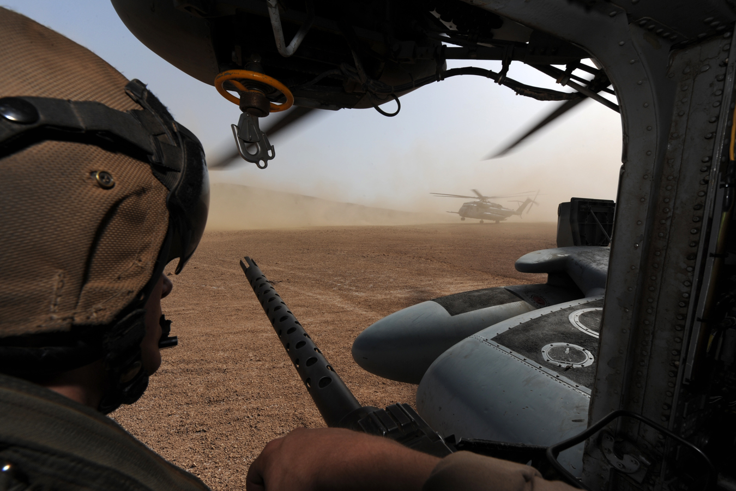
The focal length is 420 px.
### For my lab report, what is the width of the cargo hook assembly? Answer in a sentence.
It's about 0.23 meters across.

### For my lab report, what is the width of the gun barrel? Answer in a sentence.
It's about 0.08 meters across.

### The yellow hoist ring length? Tell me briefly.
Somewhere around 0.27 meters.

